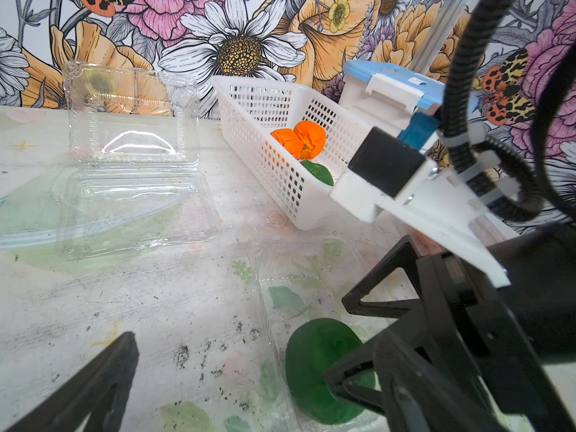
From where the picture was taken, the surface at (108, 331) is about 7.6 inches away.
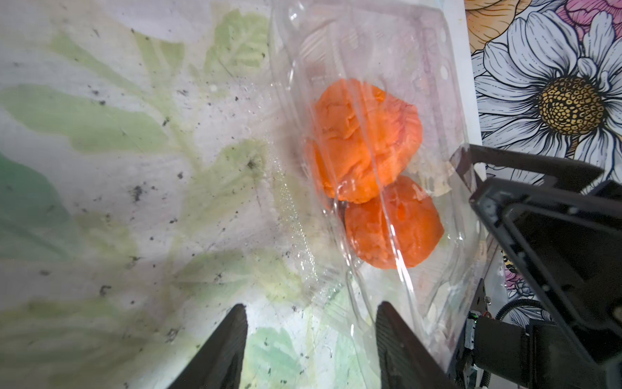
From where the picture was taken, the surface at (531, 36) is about 16.6 inches away.
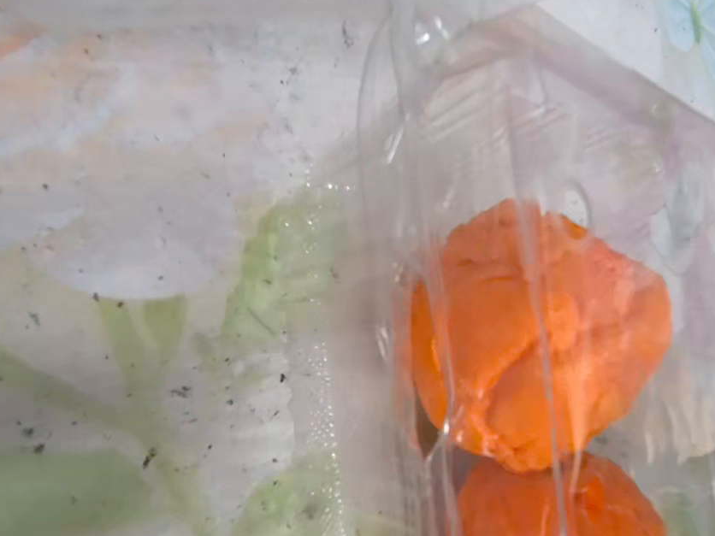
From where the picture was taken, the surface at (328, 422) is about 6.0 inches away.
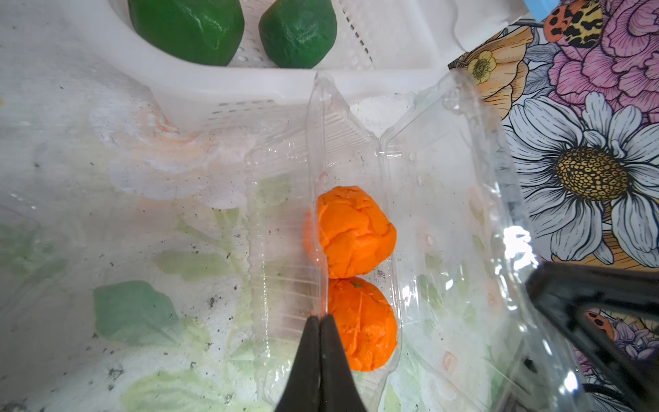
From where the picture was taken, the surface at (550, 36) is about 17.2 inches away.
